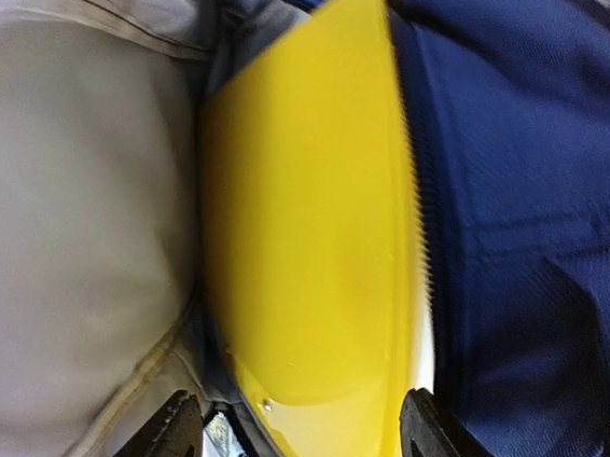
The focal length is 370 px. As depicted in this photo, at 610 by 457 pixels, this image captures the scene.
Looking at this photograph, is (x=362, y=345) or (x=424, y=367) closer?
(x=424, y=367)

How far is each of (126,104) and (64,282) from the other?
0.112m

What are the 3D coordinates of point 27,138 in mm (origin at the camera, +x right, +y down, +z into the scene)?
(-136, -43, 144)

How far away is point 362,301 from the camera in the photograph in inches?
5.50

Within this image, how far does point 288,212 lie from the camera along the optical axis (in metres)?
0.180

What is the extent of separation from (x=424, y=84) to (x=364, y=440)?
0.144 meters

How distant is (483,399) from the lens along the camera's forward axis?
0.117 m

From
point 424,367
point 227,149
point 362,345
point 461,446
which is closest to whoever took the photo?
point 461,446

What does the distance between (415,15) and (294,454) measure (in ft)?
0.774

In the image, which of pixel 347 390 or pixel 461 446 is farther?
pixel 347 390

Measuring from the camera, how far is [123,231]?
201 millimetres

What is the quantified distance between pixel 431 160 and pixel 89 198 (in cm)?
17.0

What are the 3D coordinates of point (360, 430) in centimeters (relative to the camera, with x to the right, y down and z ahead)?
(2.4, 8.7, 14.3)

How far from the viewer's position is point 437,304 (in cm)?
12.1

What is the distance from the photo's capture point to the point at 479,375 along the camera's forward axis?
120 millimetres

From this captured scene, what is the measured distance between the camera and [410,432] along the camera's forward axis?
9.2 centimetres

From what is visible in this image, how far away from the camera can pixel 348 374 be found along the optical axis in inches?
5.82

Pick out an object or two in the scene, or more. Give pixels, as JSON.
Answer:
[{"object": "yellow folder", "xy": [314, 232]}]
